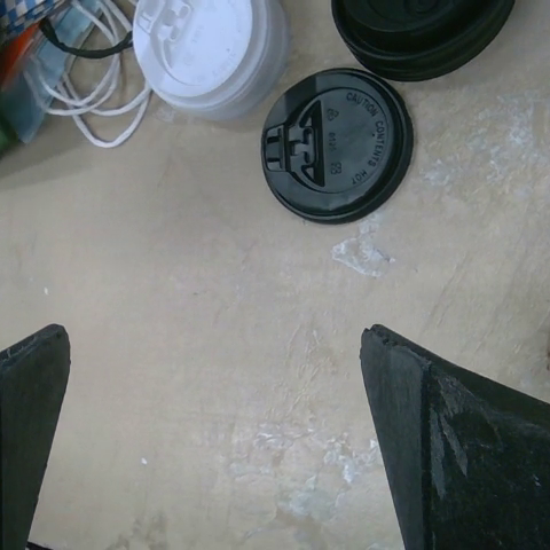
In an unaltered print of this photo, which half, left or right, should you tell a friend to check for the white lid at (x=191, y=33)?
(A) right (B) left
B
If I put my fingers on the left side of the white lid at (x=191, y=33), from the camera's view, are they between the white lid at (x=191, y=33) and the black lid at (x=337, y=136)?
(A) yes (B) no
B
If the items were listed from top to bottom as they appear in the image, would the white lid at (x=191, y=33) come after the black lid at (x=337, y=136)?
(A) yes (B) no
B
